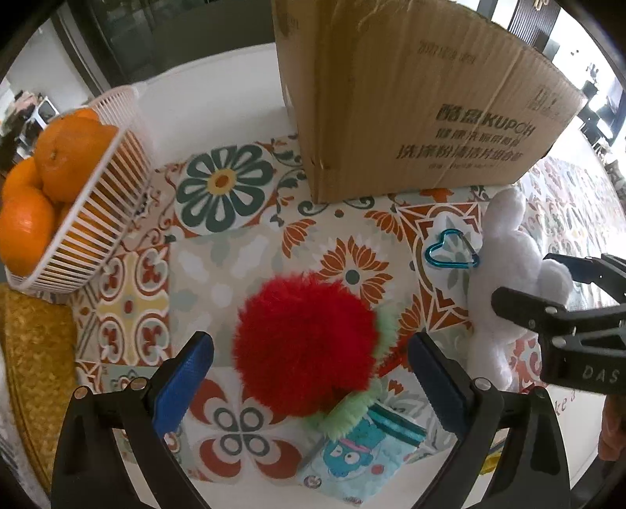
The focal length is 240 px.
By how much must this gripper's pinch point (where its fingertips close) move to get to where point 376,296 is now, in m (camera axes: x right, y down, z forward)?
(0.046, -0.014, 0.029)

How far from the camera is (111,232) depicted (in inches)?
6.24

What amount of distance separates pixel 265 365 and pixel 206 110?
0.933ft

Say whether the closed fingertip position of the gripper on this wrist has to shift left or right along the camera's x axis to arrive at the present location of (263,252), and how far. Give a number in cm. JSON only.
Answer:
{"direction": "left", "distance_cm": 3.4}

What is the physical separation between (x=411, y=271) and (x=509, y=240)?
0.257 feet

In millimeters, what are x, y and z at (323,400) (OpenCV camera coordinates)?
(6, 61, 98)

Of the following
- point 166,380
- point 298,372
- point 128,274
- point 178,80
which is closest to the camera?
point 166,380

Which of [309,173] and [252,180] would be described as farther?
[252,180]

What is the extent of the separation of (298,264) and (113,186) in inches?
6.59

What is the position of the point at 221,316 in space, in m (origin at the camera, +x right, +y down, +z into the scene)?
(-0.062, 0.035, 0.158)

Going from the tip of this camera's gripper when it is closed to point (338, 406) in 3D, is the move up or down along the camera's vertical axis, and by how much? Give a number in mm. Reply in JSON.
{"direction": "down", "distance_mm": 29}

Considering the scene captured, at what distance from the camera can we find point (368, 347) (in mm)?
107

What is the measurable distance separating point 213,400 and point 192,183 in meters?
0.18

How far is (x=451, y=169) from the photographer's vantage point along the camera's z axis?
151 millimetres

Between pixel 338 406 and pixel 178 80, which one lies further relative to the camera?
pixel 178 80

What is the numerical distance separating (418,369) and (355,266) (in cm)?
8.7

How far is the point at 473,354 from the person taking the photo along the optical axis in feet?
0.42

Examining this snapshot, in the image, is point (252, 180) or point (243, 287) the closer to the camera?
point (243, 287)

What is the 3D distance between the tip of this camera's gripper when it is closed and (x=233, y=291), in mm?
65

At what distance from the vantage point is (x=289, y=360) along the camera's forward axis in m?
0.10

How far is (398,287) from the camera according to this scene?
0.528 ft

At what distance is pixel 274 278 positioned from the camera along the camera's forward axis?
0.540ft

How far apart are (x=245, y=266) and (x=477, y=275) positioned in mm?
164

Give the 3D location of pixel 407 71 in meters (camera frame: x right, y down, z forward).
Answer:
(0.041, -0.083, 0.071)

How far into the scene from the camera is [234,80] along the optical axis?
24.6 cm

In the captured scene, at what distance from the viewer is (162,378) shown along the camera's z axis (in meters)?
0.07

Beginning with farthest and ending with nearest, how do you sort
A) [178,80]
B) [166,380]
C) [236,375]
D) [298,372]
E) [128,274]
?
[178,80] → [128,274] → [236,375] → [298,372] → [166,380]
